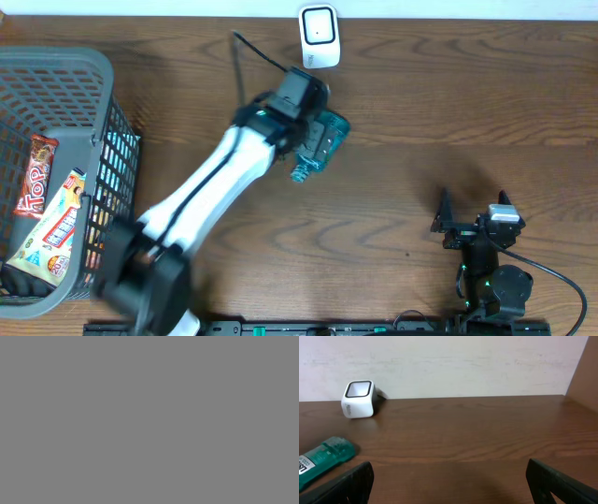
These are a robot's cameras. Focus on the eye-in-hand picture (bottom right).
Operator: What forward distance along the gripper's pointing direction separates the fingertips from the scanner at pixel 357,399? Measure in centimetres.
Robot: about 35.7 centimetres
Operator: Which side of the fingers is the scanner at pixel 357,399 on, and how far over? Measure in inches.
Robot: left by 10.5 inches
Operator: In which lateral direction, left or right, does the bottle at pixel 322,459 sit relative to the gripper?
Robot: left
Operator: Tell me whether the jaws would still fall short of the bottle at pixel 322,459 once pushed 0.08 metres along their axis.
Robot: yep
